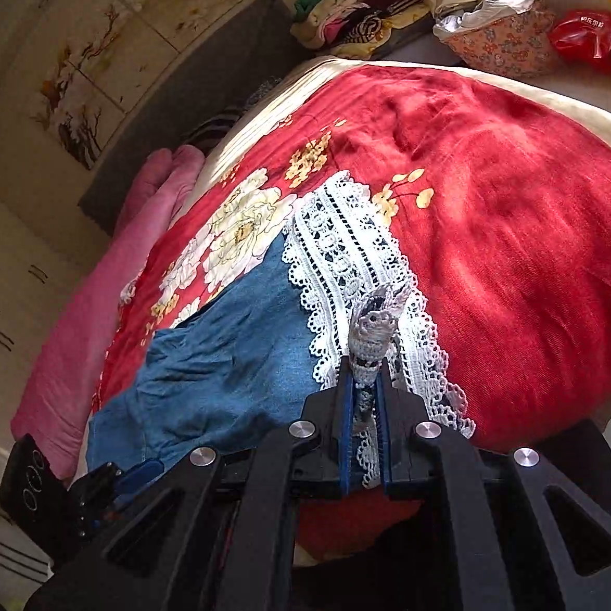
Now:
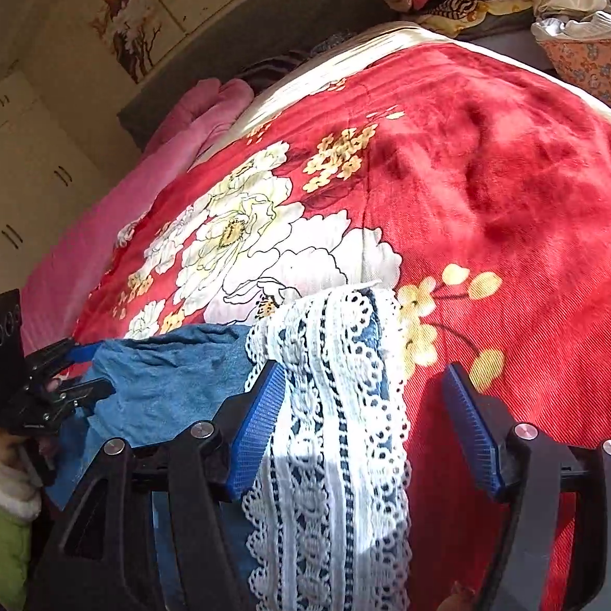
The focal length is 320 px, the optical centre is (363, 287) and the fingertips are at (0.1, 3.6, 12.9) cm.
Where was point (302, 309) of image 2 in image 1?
[313, 200]
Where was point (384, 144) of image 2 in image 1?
[339, 139]
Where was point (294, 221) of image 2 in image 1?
[292, 203]
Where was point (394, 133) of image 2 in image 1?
[344, 131]
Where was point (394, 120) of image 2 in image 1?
[340, 126]
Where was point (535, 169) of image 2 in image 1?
[430, 118]
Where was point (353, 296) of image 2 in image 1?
[342, 183]
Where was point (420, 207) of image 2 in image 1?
[371, 159]
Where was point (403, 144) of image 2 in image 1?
[351, 134]
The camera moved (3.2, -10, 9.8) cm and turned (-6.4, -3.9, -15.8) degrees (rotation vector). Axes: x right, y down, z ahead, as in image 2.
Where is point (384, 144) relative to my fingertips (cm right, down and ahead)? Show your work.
In image 1: (339, 139)
Lens distortion: too large to triangulate
Estimated depth ≈ 23.4 cm
Right of the camera ≈ 1.7 cm
Down from the camera ≈ -11.3 cm
From the fingertips = (right, down, depth) - fingertips = (1.7, -11.3, 23.4) - (0.1, 3.6, 12.9) = (1.6, -14.9, 10.5) cm
Between the fingers? no
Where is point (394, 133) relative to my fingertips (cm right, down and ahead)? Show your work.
In image 1: (344, 131)
Lens distortion: too large to triangulate
Estimated depth ≈ 23.5 cm
Right of the camera ≈ 2.5 cm
Down from the camera ≈ -12.4 cm
From the fingertips = (right, down, depth) - fingertips = (2.5, -12.4, 23.5) - (0.1, 3.6, 12.9) = (2.4, -16.0, 10.6) cm
Between the fingers? no
